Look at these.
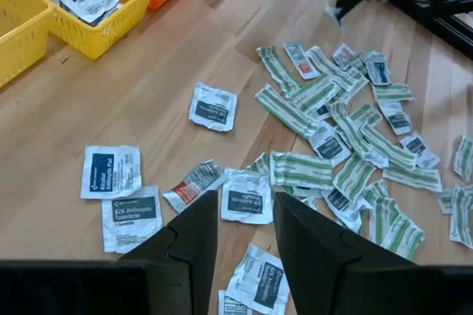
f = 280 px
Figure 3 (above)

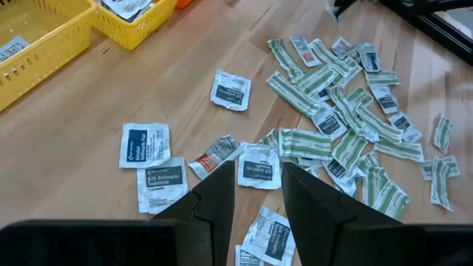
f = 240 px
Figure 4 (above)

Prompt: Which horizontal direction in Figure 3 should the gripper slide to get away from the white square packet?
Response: Right

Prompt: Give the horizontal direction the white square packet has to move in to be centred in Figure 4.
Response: Right

